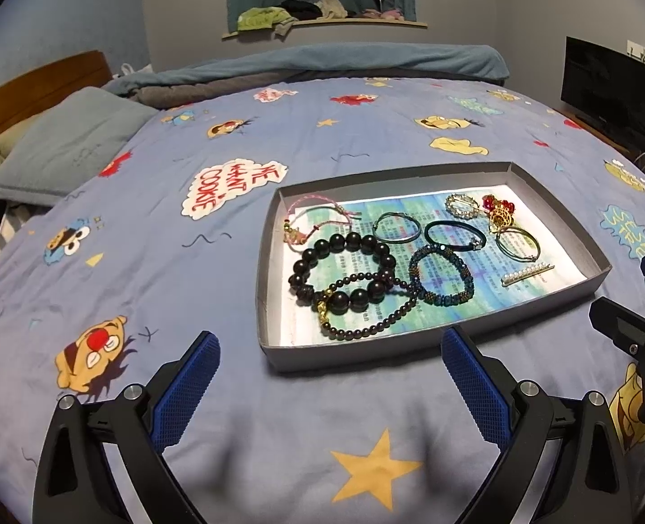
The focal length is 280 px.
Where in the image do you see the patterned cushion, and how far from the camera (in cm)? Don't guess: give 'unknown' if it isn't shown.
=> unknown
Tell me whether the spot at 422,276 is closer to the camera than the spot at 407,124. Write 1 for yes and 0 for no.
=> 1
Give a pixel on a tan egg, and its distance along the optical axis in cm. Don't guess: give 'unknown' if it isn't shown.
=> unknown
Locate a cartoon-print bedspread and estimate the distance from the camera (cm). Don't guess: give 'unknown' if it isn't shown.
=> 287,127, 52 centimeters
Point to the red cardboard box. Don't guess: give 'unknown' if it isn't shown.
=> unknown
